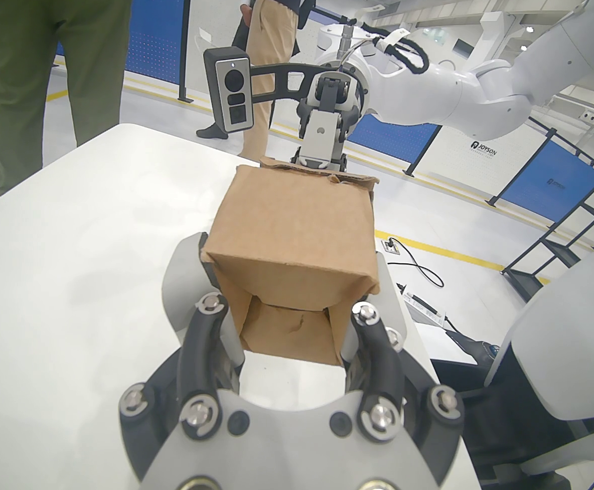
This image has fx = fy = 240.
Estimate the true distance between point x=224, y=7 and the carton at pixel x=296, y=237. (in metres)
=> It comes to 3.092 metres.
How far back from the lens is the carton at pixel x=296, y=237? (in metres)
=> Looks like 0.108 metres.
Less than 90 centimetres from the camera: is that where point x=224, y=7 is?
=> No
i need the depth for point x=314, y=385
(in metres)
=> Somewhere near 0.243 metres.
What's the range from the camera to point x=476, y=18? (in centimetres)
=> The camera is 373.8 centimetres from point x=476, y=18.
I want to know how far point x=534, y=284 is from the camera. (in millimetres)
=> That's 1932 millimetres.
